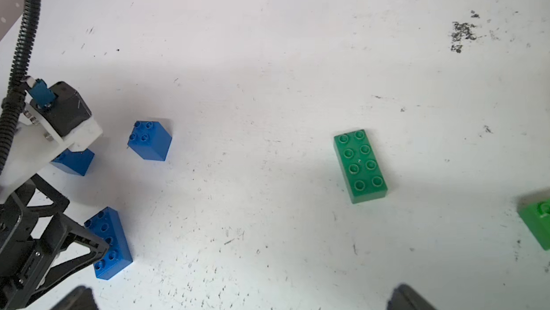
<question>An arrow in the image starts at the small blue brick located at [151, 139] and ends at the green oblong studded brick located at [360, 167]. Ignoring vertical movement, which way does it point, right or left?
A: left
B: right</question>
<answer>B</answer>
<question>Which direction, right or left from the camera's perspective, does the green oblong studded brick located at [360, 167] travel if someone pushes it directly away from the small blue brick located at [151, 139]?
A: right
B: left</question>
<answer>A</answer>
